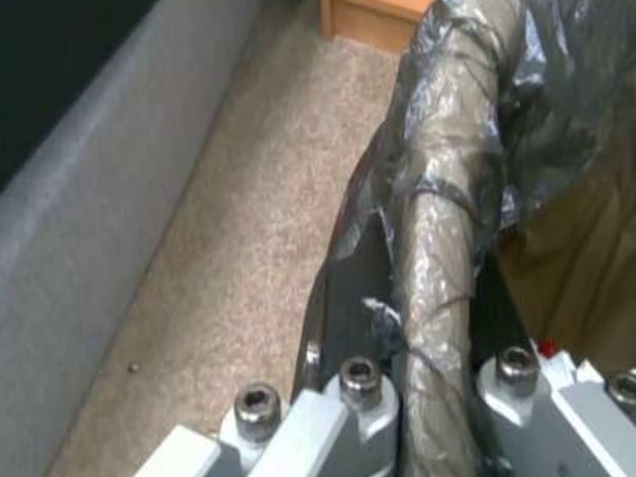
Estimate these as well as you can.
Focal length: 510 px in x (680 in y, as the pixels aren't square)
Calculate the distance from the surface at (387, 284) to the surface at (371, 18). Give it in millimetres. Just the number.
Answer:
642
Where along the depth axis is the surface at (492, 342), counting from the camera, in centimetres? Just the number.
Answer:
10.3
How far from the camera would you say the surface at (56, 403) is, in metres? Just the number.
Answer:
0.475
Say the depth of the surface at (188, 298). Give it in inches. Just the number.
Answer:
22.5
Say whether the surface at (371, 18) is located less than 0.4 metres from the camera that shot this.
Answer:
No.
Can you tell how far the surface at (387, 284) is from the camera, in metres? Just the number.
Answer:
0.116
